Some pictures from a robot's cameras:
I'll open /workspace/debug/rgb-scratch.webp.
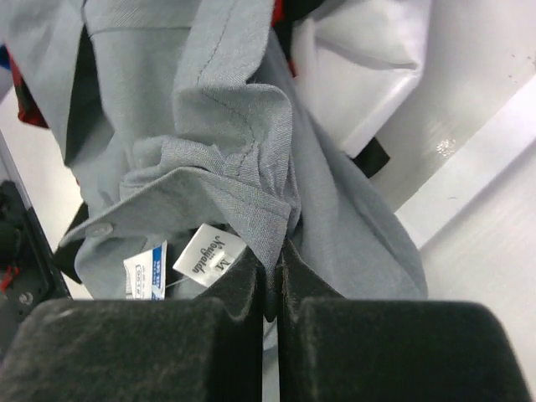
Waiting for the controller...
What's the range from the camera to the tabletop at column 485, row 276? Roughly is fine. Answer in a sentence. The scene depth at the tabletop at column 485, row 276 is 22 centimetres.
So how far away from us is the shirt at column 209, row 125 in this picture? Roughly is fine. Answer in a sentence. Along the camera's viewing axis, the shirt at column 209, row 125 is 12 centimetres out.
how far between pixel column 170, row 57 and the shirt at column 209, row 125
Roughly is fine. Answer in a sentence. A string stretched from pixel column 170, row 57 to the shirt at column 209, row 125 would measure 10 centimetres.
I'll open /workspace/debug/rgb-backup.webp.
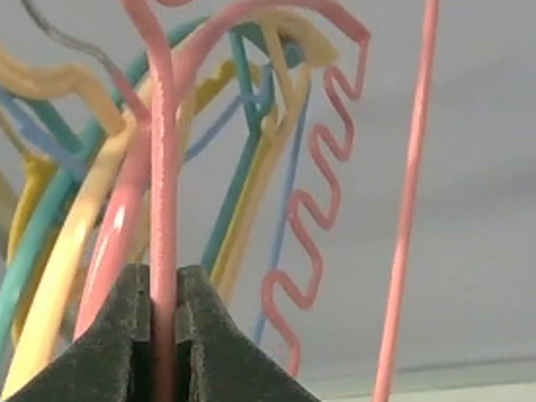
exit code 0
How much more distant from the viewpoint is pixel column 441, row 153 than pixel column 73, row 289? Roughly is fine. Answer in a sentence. With pixel column 73, row 289 set to zero depth, pixel column 441, row 153 sits at 37 centimetres.
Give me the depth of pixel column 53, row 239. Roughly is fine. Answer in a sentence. From where the picture was taken, pixel column 53, row 239 is about 24 centimetres away.
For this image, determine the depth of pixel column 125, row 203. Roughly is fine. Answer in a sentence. From where the picture was taken, pixel column 125, row 203 is about 24 centimetres away.
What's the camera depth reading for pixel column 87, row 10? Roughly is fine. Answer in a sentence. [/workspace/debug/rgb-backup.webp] The distance between the lens and pixel column 87, row 10 is 56 centimetres.
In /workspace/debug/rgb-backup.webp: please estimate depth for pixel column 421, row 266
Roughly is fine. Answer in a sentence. The scene depth at pixel column 421, row 266 is 67 centimetres.
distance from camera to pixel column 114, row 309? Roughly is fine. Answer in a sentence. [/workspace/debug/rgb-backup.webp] Relative to the camera, pixel column 114, row 309 sits at a depth of 12 centimetres.
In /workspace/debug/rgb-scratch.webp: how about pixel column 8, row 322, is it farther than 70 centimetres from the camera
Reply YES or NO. NO
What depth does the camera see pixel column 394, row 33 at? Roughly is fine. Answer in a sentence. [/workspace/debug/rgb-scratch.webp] In camera coordinates, pixel column 394, row 33 has a depth of 18 centimetres.
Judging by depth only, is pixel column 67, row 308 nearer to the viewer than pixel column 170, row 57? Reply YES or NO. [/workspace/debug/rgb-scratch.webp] YES
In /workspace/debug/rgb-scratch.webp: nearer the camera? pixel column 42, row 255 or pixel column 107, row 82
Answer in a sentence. In the depth comparison of pixel column 42, row 255 and pixel column 107, row 82, the closer one is pixel column 107, row 82.
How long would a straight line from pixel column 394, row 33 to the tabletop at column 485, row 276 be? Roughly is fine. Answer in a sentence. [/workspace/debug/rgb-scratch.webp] The estimated distance from the tabletop at column 485, row 276 to pixel column 394, row 33 is 17 centimetres.
